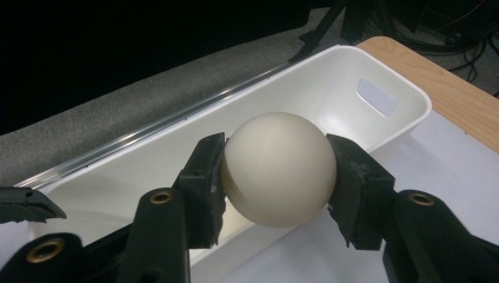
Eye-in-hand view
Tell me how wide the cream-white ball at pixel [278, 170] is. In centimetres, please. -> 4
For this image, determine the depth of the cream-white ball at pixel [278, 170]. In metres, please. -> 0.08
